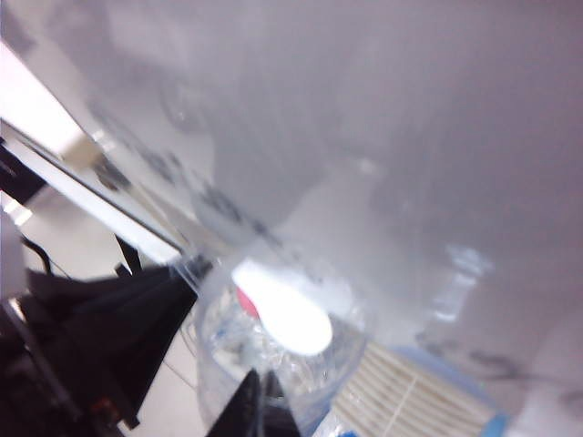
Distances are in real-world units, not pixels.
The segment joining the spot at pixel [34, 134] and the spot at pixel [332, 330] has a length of 281 millimetres.
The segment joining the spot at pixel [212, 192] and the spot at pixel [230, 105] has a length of 48 millimetres.
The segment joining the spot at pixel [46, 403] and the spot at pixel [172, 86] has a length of 144 millimetres.
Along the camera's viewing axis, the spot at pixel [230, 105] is 65 millimetres out.
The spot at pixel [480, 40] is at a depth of 31 millimetres.
